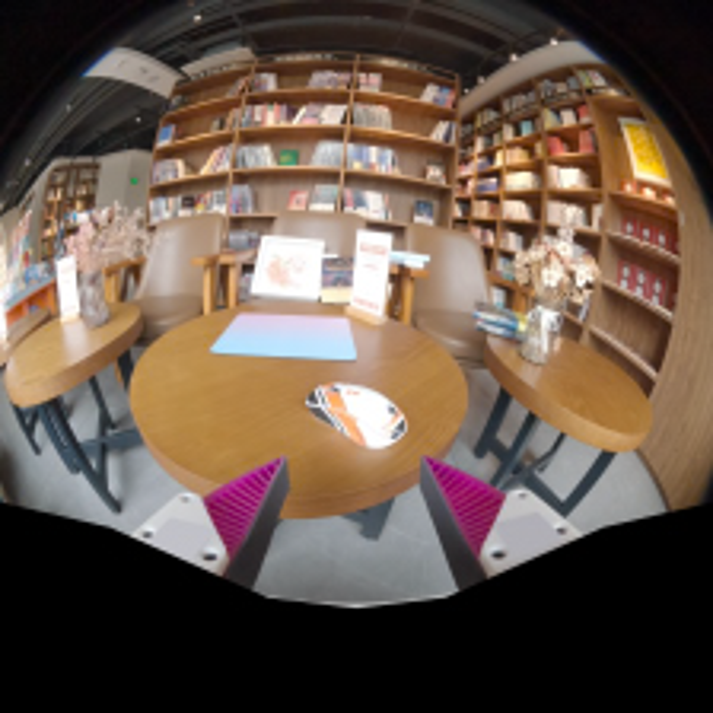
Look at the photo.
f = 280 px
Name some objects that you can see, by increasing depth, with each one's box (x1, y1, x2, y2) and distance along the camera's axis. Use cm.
1. round wooden side table: [131, 299, 468, 519], 29.8 cm
2. glass flower vase: [519, 296, 567, 366], 50.5 cm
3. white sign stand: [344, 229, 392, 325], 60.7 cm
4. brown leather chair: [105, 213, 226, 344], 110.4 cm
5. white framed picture: [251, 236, 325, 299], 112.6 cm
6. book: [321, 258, 353, 302], 113.7 cm
7. brown leather chair: [271, 210, 366, 258], 119.2 cm
8. brown leather chair: [407, 223, 490, 369], 124.8 cm
9. book: [277, 150, 299, 166], 175.8 cm
10. book: [309, 185, 337, 213], 180.8 cm
11. book: [414, 201, 436, 226], 198.0 cm
12. book: [286, 191, 309, 210], 199.4 cm

